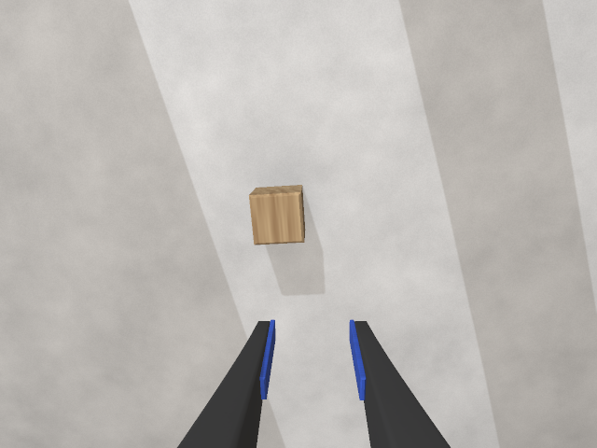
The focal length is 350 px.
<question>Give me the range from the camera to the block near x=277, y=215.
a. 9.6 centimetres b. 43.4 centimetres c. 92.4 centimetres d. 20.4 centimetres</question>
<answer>d</answer>
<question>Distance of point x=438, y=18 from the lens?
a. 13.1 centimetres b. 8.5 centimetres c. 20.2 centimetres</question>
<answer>c</answer>
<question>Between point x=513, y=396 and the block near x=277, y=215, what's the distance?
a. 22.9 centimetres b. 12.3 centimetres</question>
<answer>a</answer>
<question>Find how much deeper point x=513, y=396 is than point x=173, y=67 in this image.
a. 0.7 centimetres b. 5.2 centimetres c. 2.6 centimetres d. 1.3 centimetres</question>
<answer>b</answer>
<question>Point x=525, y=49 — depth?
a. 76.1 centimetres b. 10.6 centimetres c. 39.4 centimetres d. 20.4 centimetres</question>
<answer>d</answer>
